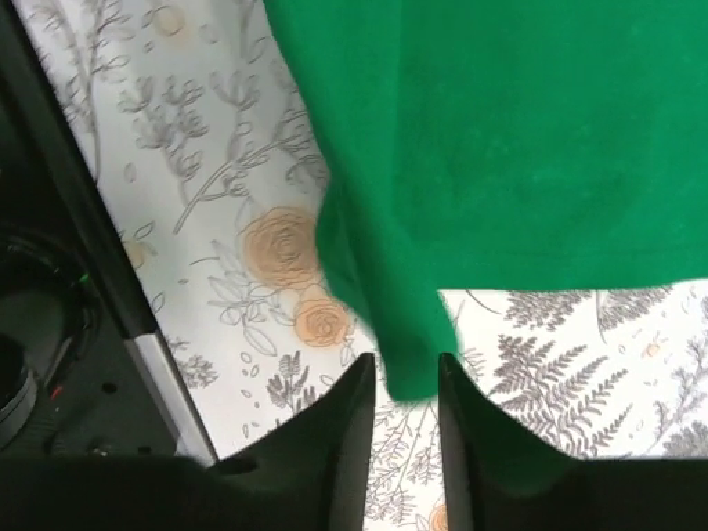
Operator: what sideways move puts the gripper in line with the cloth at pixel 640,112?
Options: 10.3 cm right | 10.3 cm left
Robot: 10.3 cm right
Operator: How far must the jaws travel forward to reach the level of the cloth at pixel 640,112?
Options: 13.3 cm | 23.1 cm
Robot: 13.3 cm
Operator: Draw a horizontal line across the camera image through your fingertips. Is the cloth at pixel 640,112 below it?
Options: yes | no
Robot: no
